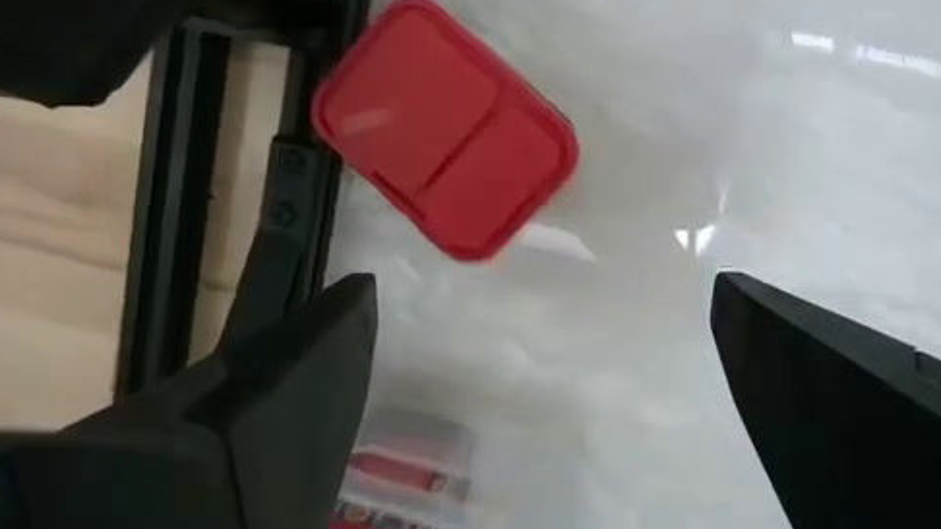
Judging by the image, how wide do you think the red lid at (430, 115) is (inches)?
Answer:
approximately 2.5 inches
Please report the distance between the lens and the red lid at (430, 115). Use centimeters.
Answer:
approximately 16.6 centimeters
